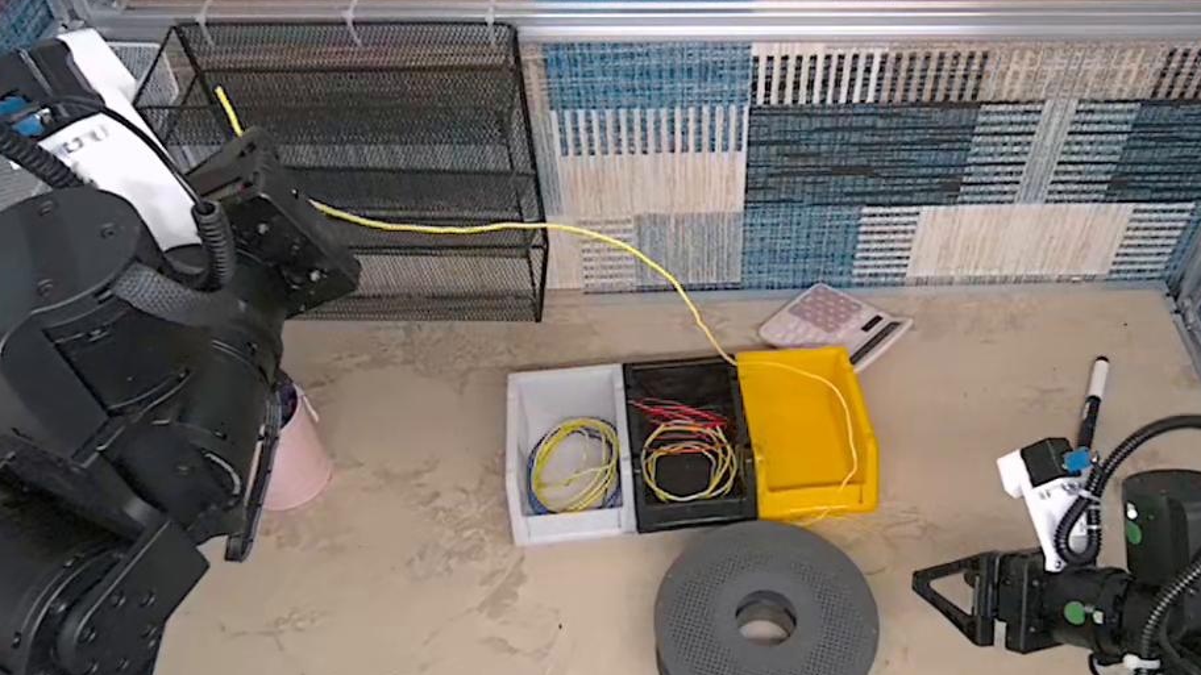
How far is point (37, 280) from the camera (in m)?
0.302
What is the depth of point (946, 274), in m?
1.287
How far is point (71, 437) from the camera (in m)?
0.320
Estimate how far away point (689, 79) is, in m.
1.057
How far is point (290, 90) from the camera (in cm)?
104.8
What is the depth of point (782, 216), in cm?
120.6
